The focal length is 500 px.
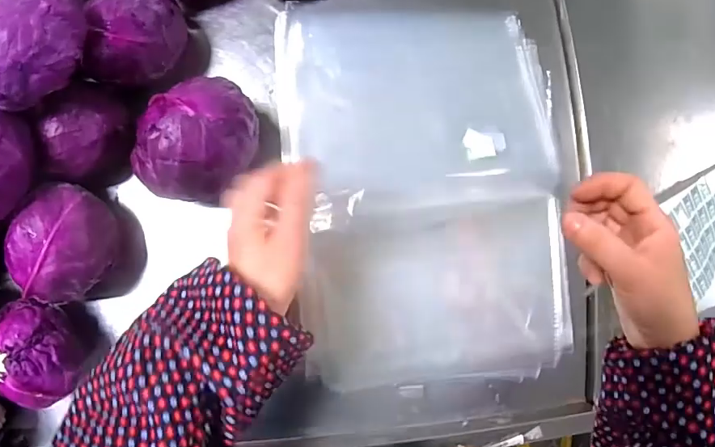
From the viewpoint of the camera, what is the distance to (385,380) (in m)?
0.481

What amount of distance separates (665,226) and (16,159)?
1.597 feet

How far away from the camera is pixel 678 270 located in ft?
0.849

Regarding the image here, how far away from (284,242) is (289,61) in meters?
0.235

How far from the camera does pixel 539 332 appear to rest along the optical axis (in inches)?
19.45

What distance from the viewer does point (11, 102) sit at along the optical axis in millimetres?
327

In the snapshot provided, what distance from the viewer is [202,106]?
1.251 feet

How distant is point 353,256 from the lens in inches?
18.96

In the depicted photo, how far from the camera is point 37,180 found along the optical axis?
39.5 cm

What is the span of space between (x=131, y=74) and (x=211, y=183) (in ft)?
0.465

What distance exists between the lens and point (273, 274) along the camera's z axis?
33.1cm

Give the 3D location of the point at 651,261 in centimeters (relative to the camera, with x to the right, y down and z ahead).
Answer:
(17.3, 1.5, 25.8)

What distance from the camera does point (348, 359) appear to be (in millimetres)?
479

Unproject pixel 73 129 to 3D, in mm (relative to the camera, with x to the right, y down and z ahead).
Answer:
(-250, -96, 389)

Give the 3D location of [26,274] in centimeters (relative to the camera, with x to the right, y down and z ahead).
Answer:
(-29.2, 3.0, 36.9)
